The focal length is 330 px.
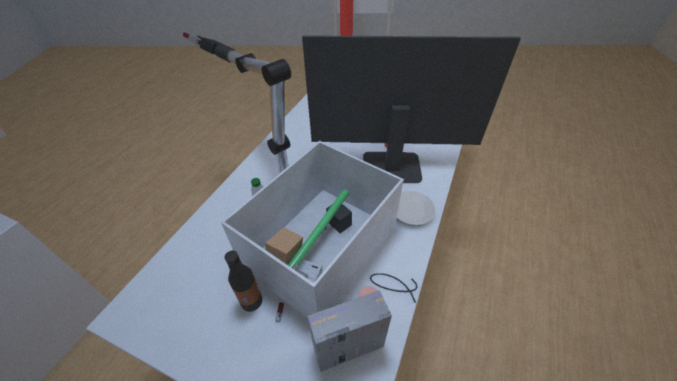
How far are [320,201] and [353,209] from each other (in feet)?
0.40

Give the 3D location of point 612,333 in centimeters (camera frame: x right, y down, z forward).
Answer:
(121.4, 63.5, 146.9)

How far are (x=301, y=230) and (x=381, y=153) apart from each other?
1.554 ft

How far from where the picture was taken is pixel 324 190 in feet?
3.93

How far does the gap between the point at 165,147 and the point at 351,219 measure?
74.79 inches

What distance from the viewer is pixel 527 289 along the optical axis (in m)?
1.61

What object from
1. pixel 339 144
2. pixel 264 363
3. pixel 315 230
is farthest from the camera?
pixel 339 144

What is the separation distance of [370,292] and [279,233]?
0.31 metres

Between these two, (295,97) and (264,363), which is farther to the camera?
(295,97)

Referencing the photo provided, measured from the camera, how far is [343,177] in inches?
42.55

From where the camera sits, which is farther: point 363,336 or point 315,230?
point 315,230

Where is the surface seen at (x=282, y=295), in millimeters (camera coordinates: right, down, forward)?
(-153, 287, 903)

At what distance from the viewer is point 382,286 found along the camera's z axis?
3.074ft

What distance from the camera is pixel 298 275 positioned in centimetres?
72.6

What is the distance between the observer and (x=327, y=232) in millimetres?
1072

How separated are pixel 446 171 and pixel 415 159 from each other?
0.13 meters

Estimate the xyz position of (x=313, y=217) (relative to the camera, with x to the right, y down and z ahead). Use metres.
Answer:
(-0.083, 0.090, 1.115)

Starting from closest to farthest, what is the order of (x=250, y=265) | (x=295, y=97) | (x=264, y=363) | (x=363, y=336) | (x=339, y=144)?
(x=363, y=336), (x=264, y=363), (x=250, y=265), (x=339, y=144), (x=295, y=97)

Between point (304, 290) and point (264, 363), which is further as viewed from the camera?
point (264, 363)

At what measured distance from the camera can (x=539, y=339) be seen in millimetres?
1457

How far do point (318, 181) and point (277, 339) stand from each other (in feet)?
1.69

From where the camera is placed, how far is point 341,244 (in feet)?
3.41

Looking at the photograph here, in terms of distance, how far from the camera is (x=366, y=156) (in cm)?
131.3
